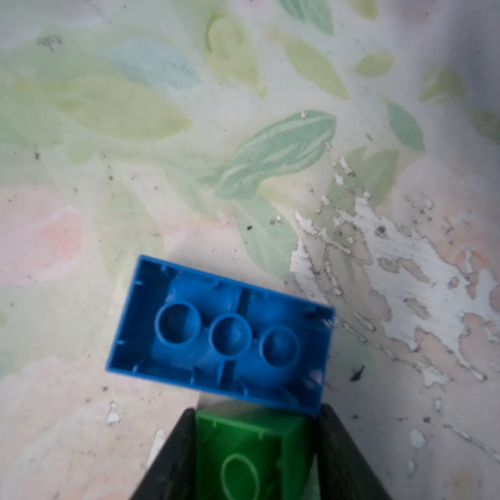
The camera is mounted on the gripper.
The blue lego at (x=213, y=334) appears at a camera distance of 91 mm.
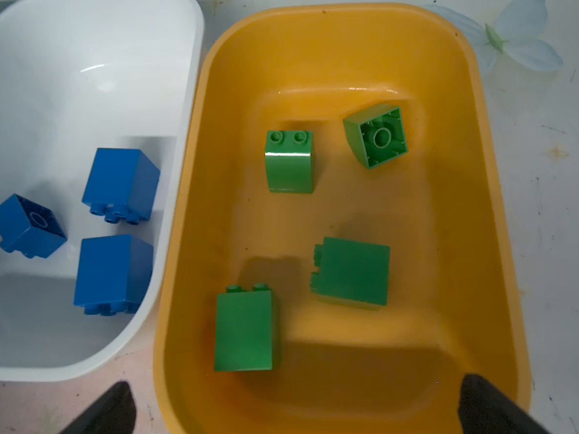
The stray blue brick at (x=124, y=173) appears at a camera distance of 223 mm.
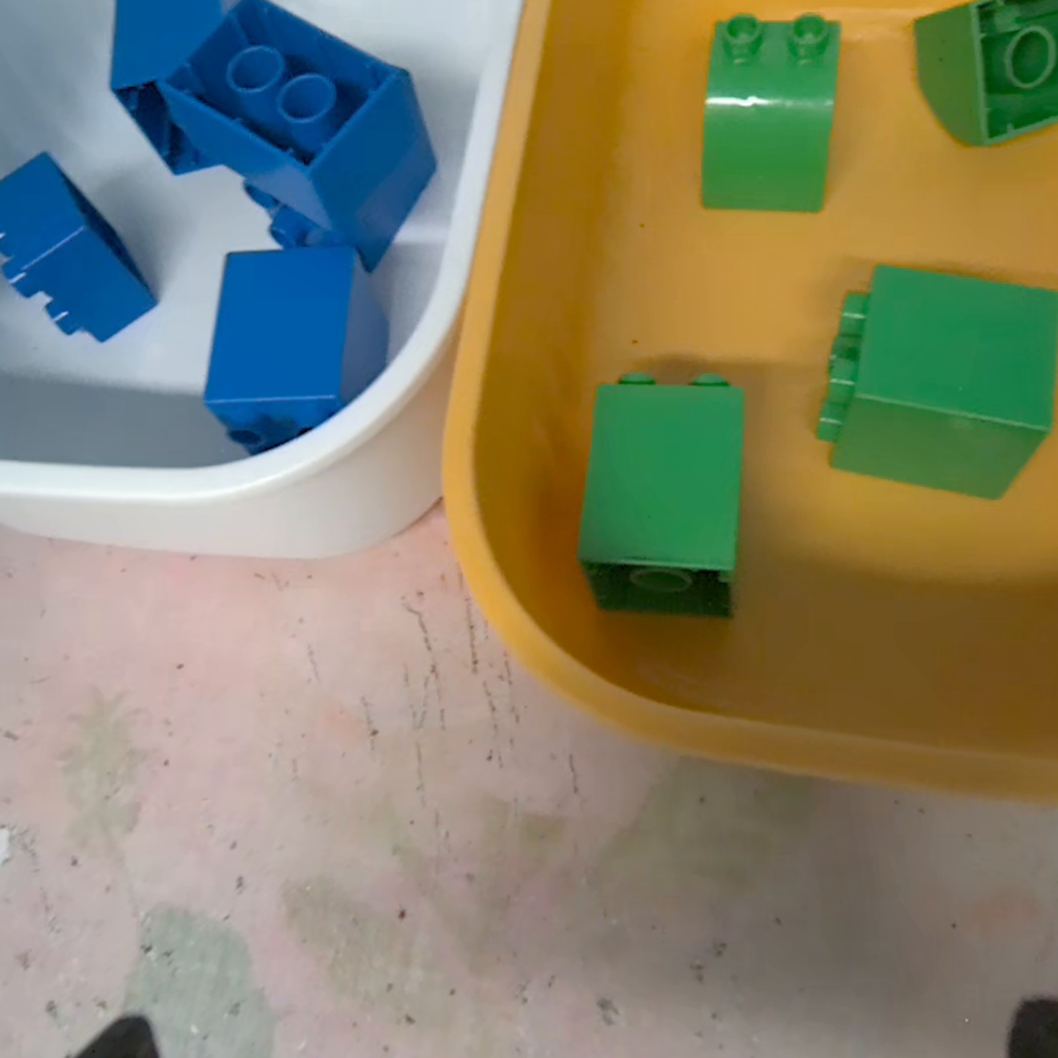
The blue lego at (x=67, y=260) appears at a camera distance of 231 mm.
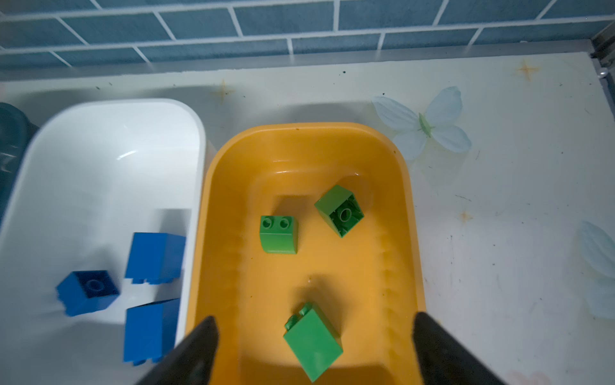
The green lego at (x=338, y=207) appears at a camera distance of 206 mm.
